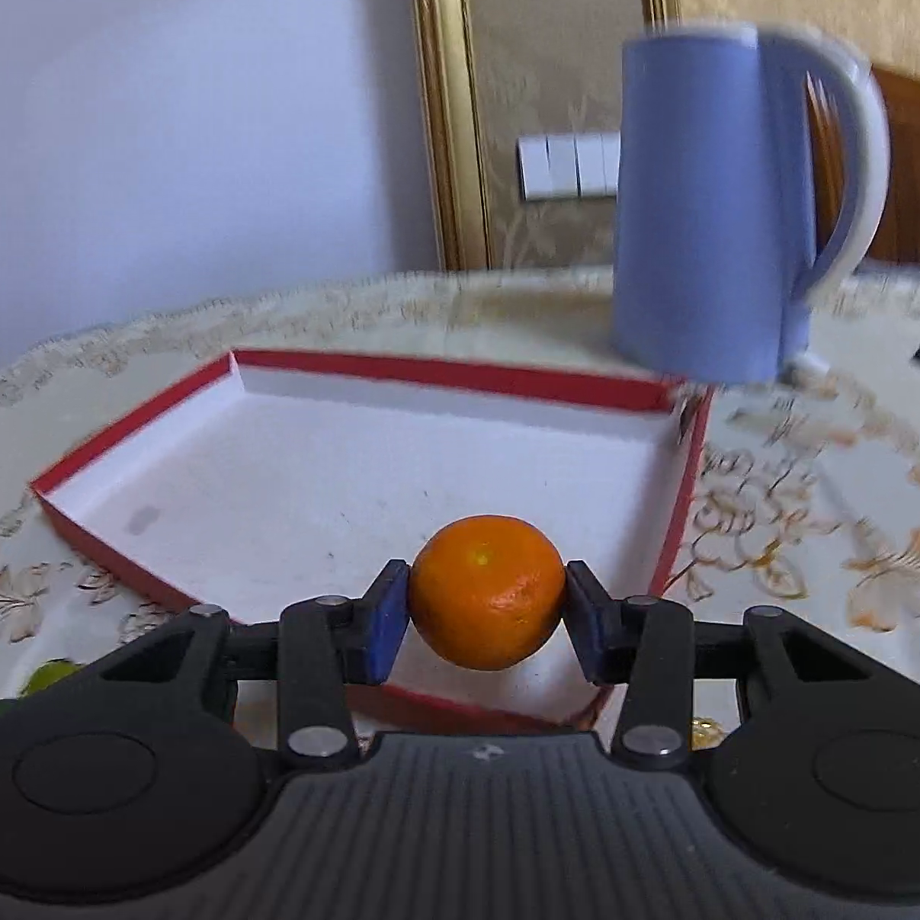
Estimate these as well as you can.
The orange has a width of 3.4 cm.
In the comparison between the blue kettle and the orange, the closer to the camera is the orange.
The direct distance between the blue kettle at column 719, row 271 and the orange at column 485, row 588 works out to 27.3 cm.
